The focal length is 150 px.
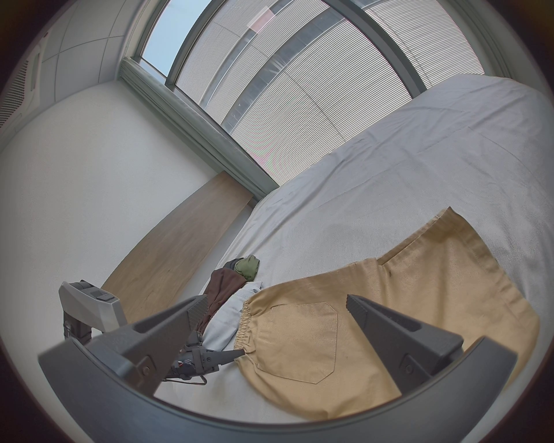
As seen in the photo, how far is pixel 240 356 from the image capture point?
206mm

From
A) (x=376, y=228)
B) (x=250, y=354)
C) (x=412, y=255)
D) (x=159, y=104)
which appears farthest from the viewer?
(x=159, y=104)

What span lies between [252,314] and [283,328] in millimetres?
97

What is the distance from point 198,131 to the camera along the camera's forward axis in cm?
110.3

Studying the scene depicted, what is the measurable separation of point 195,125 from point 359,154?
129.6 cm

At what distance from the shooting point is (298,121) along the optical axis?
99.4 cm

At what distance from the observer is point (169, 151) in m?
1.105

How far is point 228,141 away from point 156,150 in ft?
2.156

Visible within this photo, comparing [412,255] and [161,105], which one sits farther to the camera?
[161,105]

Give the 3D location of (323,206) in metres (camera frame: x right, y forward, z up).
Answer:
(0.158, 0.494, 0.050)

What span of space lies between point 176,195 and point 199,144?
551mm

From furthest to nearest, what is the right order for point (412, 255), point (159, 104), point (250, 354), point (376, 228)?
1. point (159, 104)
2. point (376, 228)
3. point (250, 354)
4. point (412, 255)

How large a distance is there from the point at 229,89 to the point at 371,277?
4.953 feet

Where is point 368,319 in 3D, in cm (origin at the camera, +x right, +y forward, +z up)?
(5.0, 6.4, -5.3)

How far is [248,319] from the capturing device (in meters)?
0.284

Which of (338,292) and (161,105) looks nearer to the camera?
(338,292)

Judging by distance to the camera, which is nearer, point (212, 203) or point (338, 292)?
point (338, 292)

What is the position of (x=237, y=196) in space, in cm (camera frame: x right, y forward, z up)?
(-35.2, 133.9, 22.5)

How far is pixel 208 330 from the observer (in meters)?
0.369

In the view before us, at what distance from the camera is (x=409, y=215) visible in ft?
0.735

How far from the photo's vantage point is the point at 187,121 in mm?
1057

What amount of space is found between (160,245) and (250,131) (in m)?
1.106

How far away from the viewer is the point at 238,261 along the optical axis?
23.23 inches
